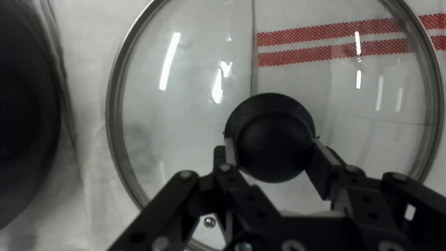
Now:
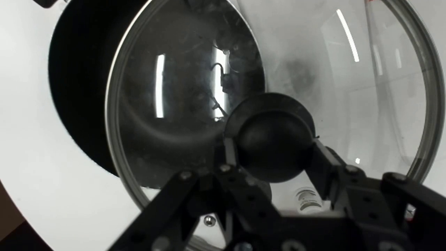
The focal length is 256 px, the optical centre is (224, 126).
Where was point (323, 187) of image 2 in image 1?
on the gripper
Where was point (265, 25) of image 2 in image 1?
[88, 55]
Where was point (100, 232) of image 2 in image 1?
out of view
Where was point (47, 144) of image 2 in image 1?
out of view
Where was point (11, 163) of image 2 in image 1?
out of view
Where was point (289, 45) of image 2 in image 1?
[123, 98]
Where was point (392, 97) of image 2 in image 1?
hidden
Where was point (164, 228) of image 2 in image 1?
on the gripper
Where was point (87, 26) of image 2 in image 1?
out of view
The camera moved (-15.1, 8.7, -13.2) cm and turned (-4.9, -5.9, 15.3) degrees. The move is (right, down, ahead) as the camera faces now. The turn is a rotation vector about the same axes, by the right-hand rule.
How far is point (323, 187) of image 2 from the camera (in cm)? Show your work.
Match in image 1: it moves with the camera, so can't triangulate
Depth by eye ≈ 14.2 cm
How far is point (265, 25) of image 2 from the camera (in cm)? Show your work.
Match in image 1: (88, 55)
Lens distortion: small
Without the rotation = (88, 55) rotated by (4.9, 5.9, -15.3) degrees = (101, 70)
Parallax in x = 101 − 265 = -164 px
Pixels from centre = 101 − 224 = -123 px
Depth = (focal length × move right − pixels from centre × move ahead) / parallax = (256 × (-15.1) − (-123) × (-13.2)) / (-164) = (-3865.6 − 1623.6) / (-164) = -5489.2 / (-164) = 33.5 cm
